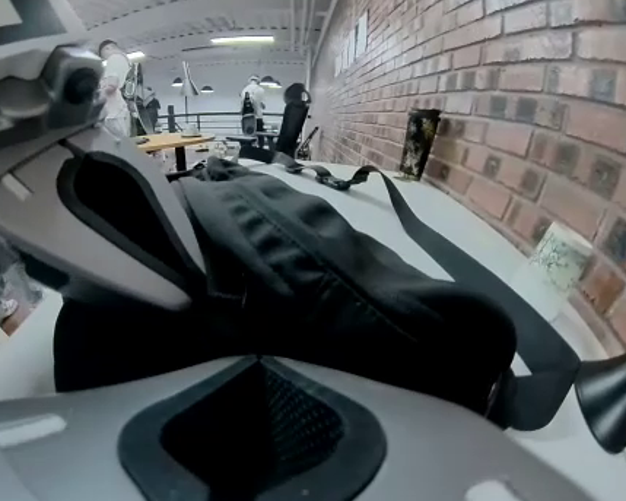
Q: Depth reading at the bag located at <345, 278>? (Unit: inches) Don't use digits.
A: four inches
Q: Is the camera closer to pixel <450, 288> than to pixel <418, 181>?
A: yes
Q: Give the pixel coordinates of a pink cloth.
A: not visible
